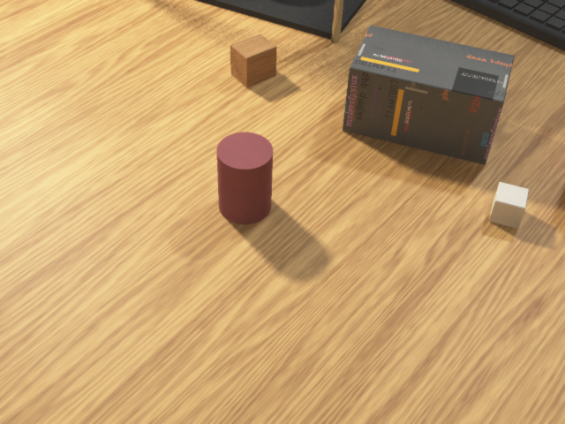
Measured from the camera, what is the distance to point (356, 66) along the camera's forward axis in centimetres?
64.8

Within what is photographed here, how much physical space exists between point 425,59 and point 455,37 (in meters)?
0.169

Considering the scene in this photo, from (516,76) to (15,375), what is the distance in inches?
21.12

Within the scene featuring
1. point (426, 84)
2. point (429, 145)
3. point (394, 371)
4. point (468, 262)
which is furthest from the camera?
point (429, 145)

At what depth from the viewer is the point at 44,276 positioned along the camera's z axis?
0.569 metres

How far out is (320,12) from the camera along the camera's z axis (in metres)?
0.820

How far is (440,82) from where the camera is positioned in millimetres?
637

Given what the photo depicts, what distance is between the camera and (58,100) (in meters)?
0.714

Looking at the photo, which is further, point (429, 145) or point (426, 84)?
point (429, 145)

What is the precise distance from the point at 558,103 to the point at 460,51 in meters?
0.132

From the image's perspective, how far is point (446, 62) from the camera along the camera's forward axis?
0.657 metres

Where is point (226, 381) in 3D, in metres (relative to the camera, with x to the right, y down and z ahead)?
(-0.037, 0.112, 0.513)

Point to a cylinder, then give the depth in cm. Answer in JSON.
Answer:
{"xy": [244, 177], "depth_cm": 57.6}

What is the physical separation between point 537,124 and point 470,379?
29.2 cm

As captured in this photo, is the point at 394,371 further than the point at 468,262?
No

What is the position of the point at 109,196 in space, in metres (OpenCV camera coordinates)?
(-0.140, -0.013, 0.630)

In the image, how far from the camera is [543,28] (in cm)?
80.0

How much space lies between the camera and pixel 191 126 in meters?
0.694
